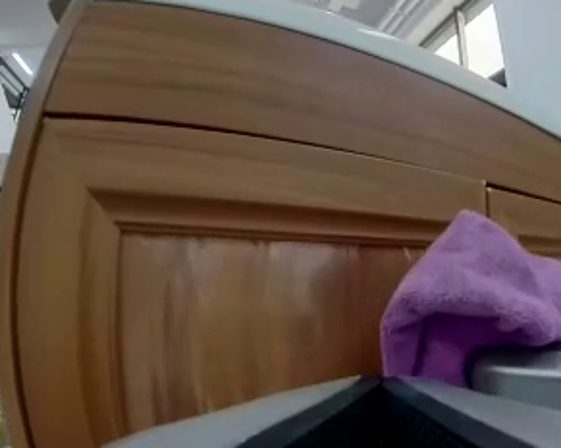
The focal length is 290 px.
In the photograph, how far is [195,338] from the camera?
0.476 ft

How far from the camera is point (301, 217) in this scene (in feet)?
0.509

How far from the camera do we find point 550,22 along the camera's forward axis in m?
1.759

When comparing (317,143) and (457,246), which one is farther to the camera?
(317,143)

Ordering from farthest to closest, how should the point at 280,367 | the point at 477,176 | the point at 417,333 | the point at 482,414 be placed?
the point at 477,176
the point at 280,367
the point at 417,333
the point at 482,414

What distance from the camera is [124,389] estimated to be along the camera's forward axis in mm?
136

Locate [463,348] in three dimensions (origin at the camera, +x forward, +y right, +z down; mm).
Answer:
(91, 68, 49)

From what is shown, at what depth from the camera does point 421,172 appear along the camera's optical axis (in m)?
0.168

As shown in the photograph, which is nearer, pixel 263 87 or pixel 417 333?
pixel 417 333

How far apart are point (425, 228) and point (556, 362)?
0.112 meters

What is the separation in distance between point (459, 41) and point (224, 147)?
200.63 inches

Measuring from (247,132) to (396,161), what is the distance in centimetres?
8.8

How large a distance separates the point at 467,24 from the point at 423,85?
17.029 ft

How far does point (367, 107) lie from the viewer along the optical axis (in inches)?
6.57

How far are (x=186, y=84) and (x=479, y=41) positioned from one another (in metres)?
4.834

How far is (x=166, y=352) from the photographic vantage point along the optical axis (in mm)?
142

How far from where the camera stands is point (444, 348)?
0.094 metres

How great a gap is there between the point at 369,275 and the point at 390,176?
61mm

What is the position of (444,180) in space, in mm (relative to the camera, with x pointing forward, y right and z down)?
(171, 106, -30)

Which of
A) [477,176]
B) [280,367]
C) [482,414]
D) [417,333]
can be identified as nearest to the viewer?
[482,414]

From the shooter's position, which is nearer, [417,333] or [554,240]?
[417,333]

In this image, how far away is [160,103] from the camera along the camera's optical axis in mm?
148

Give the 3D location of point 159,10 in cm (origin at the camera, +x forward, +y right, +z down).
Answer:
(15.2, -7.6, -11.9)
